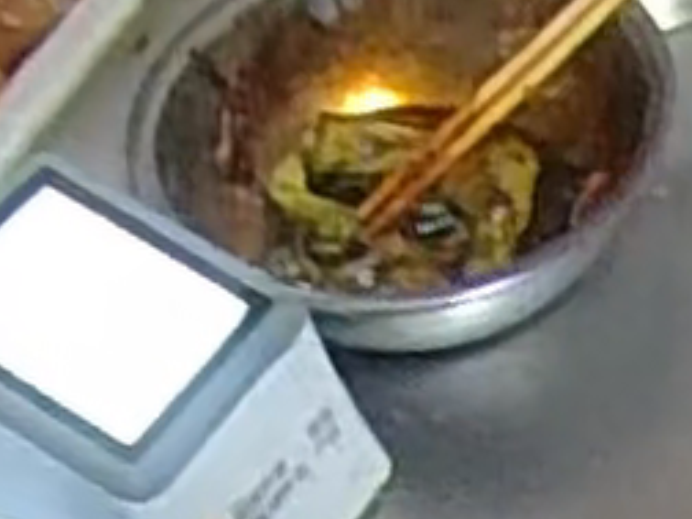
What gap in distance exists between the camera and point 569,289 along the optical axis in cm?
66.1

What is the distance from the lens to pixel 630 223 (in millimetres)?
655

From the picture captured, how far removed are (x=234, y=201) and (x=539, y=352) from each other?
13.2cm

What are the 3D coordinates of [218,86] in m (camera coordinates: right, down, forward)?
(-0.047, -0.064, 0.739)

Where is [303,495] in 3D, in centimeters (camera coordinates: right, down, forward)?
(-1.3, 7.3, 62.2)

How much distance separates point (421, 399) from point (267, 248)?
0.311 ft

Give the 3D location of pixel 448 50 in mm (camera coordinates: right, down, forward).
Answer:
(40, -81, 768)

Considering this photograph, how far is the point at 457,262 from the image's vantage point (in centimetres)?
70.5

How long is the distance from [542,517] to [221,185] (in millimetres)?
168

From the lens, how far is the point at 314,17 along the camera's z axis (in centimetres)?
75.8

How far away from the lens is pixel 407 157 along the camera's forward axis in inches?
29.70

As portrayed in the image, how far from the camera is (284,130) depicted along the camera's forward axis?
763mm

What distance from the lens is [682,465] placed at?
0.698 m

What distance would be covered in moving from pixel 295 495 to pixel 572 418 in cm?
12.0

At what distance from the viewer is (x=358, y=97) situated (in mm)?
769

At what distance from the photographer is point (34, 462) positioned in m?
0.576

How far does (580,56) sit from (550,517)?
0.551 ft

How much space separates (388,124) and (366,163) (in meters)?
0.019
